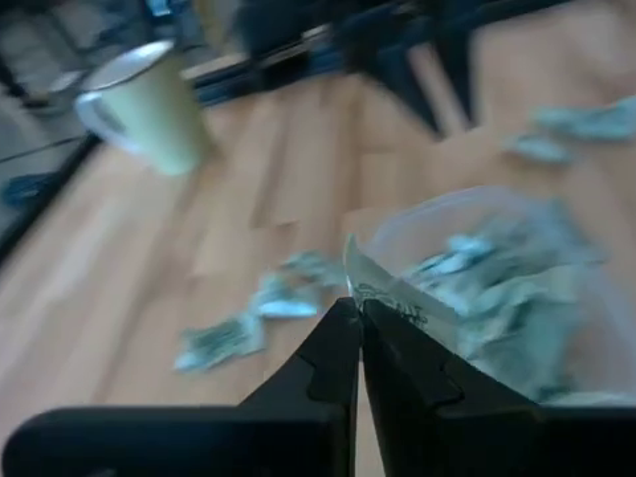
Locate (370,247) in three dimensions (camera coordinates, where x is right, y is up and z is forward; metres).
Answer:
(0.038, -0.006, 0.310)

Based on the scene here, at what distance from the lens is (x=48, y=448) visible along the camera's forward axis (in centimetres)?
3.6

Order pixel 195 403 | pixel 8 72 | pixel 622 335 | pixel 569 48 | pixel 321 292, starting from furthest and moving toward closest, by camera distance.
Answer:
1. pixel 8 72
2. pixel 569 48
3. pixel 321 292
4. pixel 195 403
5. pixel 622 335

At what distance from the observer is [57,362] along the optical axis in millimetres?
337

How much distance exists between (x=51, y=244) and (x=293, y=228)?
0.996ft

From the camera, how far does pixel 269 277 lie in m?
0.310

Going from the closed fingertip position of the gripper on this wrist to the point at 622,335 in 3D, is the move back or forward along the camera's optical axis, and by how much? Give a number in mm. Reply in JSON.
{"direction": "forward", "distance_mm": 100}

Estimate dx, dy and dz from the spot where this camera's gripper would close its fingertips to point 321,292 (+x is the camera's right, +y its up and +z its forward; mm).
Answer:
(-8, -17, 186)

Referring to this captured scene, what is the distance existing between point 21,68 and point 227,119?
421.1 centimetres

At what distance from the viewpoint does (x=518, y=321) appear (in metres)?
0.197

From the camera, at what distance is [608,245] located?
0.245m

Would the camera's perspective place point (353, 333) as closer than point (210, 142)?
Yes

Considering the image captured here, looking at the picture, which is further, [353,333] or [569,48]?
[569,48]

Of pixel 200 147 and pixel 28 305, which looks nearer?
pixel 28 305

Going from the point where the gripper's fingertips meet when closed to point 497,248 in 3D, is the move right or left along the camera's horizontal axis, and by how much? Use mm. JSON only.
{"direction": "right", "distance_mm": 99}

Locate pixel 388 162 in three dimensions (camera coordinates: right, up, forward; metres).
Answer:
(0.062, 0.066, 0.374)

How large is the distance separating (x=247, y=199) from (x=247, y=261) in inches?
3.36

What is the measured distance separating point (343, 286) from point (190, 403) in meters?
0.123

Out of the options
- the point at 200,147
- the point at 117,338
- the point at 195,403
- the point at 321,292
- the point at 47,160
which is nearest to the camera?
the point at 195,403

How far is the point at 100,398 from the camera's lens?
29.6 cm

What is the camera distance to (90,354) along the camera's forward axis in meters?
0.330

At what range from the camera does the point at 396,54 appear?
0.225 meters

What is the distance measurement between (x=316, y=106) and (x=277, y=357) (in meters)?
0.318

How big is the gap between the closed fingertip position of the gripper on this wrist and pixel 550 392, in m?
0.135

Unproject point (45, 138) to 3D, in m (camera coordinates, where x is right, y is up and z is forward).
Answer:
(-2.058, 0.756, 3.232)

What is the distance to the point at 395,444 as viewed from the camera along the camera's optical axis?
0.075 meters

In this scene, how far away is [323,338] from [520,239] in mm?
221
